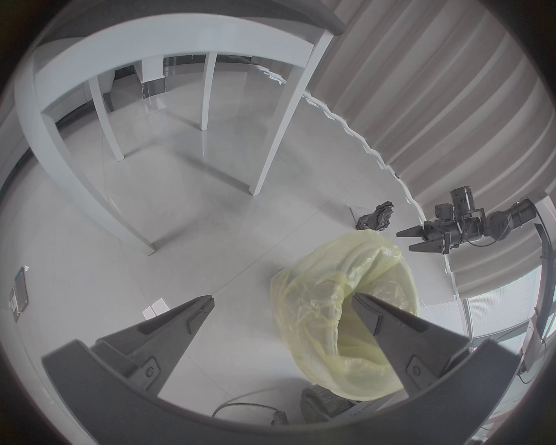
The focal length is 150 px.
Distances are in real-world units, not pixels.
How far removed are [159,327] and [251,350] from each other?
343mm

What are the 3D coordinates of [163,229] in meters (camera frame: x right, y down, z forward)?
(-0.290, 0.014, 0.326)

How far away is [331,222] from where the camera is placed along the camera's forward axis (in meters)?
0.532

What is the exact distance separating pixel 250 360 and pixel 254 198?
436 mm

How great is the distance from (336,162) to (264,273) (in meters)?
0.671

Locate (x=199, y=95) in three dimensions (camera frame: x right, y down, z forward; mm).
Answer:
(-437, -714, 615)

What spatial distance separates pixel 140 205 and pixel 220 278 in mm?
301

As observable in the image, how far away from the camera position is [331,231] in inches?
20.30

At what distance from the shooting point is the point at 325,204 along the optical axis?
0.562 metres

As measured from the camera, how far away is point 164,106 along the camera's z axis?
0.501 metres

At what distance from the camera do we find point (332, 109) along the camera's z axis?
1043mm

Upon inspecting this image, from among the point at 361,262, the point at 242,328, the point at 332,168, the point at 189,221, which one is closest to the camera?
the point at 361,262

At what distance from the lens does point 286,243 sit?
434mm

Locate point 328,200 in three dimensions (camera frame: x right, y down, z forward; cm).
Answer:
(20.3, -9.4, 57.8)

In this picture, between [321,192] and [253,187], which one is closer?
[253,187]

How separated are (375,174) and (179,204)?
1.089 metres

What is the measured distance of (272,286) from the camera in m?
0.369

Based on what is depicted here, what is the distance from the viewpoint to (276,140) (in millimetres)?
295

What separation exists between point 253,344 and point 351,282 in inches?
11.35

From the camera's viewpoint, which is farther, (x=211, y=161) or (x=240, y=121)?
(x=240, y=121)

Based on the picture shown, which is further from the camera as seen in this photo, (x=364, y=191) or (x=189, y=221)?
(x=364, y=191)

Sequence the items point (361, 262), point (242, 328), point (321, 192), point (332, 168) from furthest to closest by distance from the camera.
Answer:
point (332, 168) > point (321, 192) > point (242, 328) > point (361, 262)

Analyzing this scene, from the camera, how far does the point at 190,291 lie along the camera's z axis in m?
0.297
